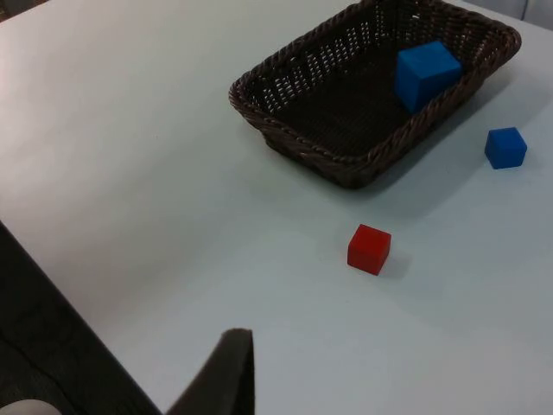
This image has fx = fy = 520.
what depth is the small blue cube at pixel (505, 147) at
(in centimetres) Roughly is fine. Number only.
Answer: 52
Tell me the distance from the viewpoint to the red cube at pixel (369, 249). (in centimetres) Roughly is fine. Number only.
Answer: 45
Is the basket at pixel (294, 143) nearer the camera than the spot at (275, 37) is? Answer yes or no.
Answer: Yes
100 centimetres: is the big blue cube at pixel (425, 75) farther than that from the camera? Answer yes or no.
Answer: No
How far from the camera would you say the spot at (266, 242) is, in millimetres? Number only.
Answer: 501
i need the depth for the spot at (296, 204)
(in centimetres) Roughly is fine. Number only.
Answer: 53
